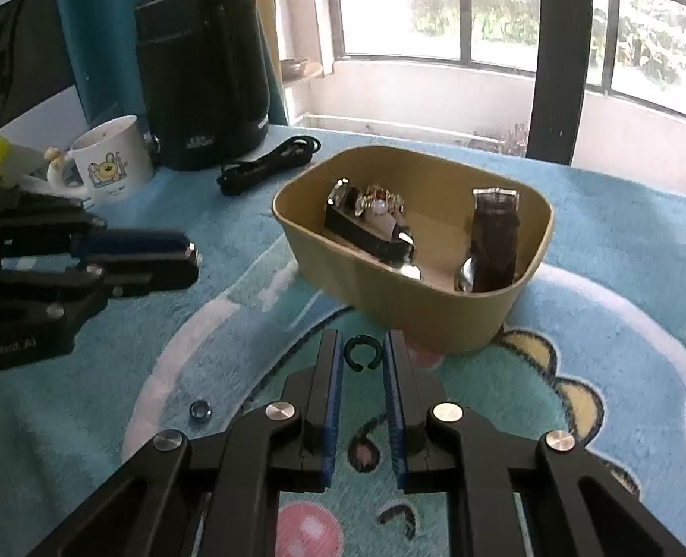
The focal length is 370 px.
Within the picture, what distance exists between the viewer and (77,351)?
0.700ft

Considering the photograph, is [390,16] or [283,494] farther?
[390,16]

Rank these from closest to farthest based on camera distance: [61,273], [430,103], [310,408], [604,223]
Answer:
1. [310,408]
2. [61,273]
3. [604,223]
4. [430,103]

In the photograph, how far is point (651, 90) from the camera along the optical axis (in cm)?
108.9

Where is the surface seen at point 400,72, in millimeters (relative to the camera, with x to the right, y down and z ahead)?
(290, -1062, 1665)

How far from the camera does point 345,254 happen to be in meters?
0.182

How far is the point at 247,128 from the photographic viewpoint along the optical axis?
376mm

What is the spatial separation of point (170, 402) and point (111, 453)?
0.051m

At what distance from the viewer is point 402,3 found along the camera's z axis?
146.5 centimetres

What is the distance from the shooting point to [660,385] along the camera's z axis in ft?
0.463

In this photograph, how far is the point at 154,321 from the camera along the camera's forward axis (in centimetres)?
23.1

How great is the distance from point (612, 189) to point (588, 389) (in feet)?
0.769

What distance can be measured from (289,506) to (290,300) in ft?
0.425

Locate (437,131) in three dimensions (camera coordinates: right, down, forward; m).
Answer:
(0.495, -0.770, 1.765)

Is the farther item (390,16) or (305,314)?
(390,16)

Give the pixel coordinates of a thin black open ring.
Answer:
(361, 351)

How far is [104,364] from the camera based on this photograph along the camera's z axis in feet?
0.676

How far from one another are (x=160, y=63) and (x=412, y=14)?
5.610 feet

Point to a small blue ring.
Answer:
(200,410)
